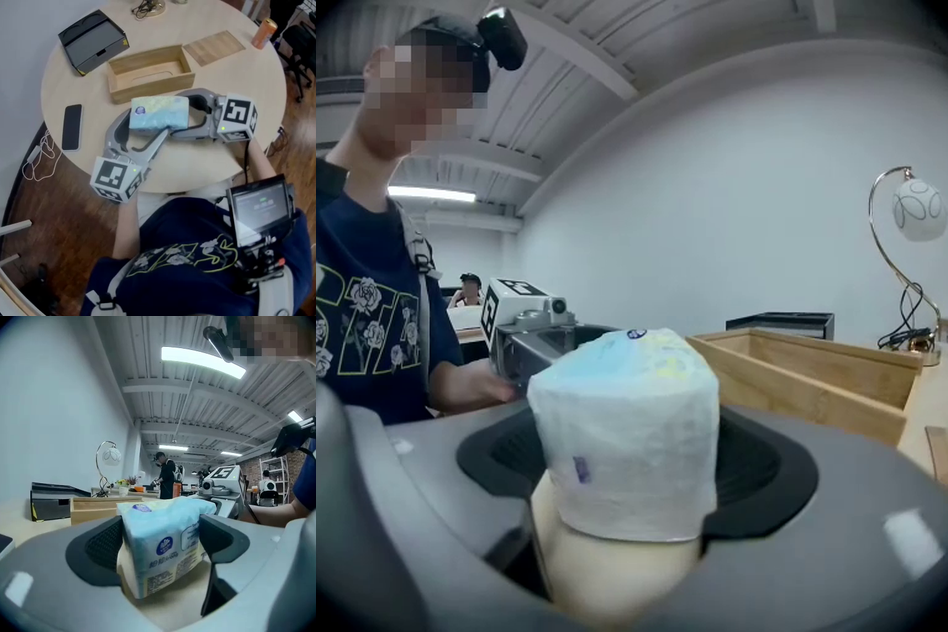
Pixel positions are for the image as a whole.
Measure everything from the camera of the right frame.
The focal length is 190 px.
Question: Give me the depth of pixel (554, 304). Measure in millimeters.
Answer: 222 mm, roughly.

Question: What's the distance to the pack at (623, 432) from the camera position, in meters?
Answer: Around 0.056 m.

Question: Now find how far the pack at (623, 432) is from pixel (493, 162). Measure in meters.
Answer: Somewhere around 3.172 m.

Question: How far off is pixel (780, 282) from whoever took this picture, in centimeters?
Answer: It's about 79.9 cm away.

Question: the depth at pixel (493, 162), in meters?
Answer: It's 1.658 m away.

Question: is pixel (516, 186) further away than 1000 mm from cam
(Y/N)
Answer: Y

